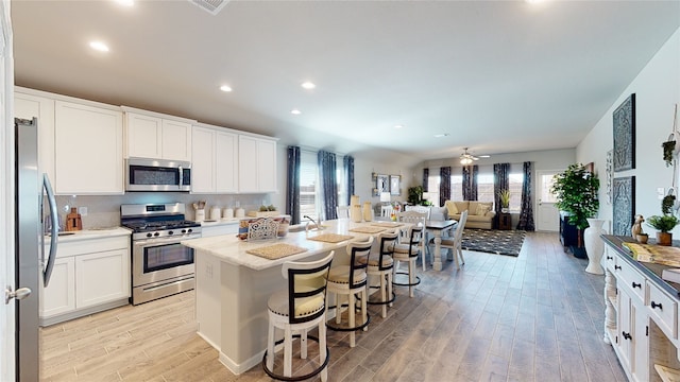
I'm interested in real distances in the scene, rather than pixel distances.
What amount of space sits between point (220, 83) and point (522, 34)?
2.90 m

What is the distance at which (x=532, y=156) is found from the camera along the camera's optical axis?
8.97 metres

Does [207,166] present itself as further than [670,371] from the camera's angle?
Yes

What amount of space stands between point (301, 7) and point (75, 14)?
154 centimetres

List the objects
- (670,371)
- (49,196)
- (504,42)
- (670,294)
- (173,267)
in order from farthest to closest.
1. (173,267)
2. (504,42)
3. (49,196)
4. (670,371)
5. (670,294)

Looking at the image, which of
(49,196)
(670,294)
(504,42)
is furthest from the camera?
(504,42)

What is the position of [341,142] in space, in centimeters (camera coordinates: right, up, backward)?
(4, 111, -636)

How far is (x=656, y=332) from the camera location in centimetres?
154

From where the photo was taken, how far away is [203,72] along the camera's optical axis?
9.15 ft

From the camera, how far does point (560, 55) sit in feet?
8.28

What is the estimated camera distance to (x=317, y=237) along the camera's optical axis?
103 inches

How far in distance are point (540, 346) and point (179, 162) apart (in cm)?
453

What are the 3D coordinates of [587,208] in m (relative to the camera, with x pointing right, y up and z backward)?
(4.71, -0.33, -5.27)

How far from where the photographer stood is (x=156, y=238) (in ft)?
11.0

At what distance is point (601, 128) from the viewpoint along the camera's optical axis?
15.7ft

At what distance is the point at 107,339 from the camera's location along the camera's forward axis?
2.50m

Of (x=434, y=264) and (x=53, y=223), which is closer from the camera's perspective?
(x=53, y=223)

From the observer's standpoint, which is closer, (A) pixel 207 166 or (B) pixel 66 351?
(B) pixel 66 351

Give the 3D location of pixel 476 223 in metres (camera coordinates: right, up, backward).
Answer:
(4.52, -1.07, -9.16)

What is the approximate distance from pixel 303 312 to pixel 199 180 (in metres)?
3.05

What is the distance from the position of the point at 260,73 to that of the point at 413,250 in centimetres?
263

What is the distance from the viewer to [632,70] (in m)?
2.83

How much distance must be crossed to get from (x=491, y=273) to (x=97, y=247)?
5.27 metres
